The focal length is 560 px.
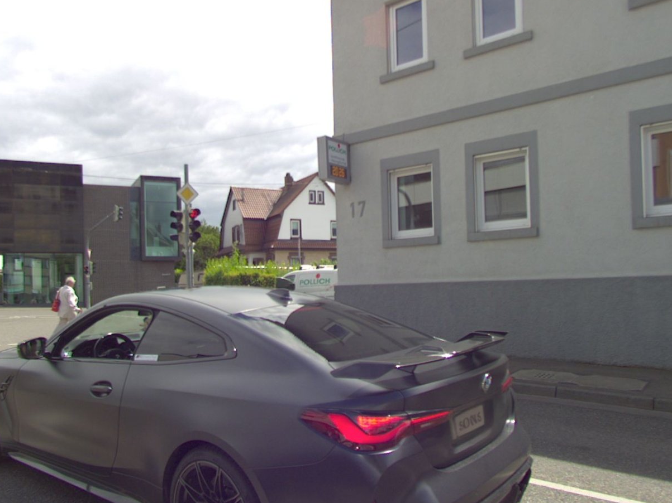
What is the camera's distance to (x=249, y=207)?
4858 cm

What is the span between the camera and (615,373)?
324 inches

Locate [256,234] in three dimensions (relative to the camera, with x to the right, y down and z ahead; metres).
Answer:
(-6.88, -1.39, 47.03)

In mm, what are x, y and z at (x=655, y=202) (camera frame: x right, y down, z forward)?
(4515, -665, 8589)

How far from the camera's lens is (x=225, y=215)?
51.1m

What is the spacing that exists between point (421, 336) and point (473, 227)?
258 inches

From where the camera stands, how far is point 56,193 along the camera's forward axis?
122 ft

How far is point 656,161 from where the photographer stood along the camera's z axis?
866cm

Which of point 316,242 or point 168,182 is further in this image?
point 316,242

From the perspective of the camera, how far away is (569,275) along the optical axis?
29.5 feet

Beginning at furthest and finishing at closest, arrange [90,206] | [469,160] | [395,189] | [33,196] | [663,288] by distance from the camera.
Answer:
[90,206] > [33,196] > [395,189] > [469,160] > [663,288]

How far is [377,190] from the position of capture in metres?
10.9

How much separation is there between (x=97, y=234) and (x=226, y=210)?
1409 cm

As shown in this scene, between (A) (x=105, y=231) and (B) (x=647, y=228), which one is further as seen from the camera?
(A) (x=105, y=231)

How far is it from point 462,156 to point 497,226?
1331 mm

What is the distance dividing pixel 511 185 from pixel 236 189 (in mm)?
38303

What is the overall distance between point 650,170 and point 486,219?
2.40m

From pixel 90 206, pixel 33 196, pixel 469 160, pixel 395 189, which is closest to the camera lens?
pixel 469 160

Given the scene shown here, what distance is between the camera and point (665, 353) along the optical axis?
8.23 m

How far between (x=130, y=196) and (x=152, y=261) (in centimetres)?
503

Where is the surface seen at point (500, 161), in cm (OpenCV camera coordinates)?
(271, -146, 980)

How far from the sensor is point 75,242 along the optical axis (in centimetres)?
3766

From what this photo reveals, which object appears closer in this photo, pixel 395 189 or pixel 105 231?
pixel 395 189
